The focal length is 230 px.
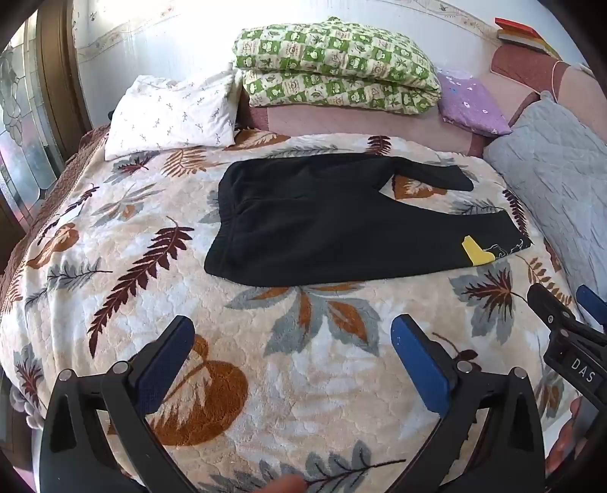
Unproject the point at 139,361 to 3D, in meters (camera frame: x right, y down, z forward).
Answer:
(-0.057, 0.042, 0.066)

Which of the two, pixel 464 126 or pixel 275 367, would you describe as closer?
pixel 275 367

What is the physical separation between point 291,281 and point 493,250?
32.4 centimetres

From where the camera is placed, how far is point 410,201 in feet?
1.199

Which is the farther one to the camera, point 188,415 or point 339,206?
point 339,206

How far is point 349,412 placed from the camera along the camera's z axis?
0.158 meters

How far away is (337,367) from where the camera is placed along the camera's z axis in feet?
0.615

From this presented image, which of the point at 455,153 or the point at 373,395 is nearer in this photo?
the point at 373,395

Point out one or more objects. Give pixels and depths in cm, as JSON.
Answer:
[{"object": "white pillow", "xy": [170, 113], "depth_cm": 44.4}, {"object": "fluffy blanket", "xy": [125, 212], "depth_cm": 34.4}]

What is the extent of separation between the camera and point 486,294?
228mm

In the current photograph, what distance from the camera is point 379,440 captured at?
0.136m

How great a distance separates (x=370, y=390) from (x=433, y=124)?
66.9 cm

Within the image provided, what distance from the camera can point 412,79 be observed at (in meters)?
0.359

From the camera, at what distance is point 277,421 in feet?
0.502

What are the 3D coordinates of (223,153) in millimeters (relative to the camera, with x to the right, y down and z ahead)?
(-158, -220, 490)

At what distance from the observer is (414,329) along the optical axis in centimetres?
9.3

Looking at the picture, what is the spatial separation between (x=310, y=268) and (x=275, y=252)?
45 mm

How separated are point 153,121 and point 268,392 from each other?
2.002 ft
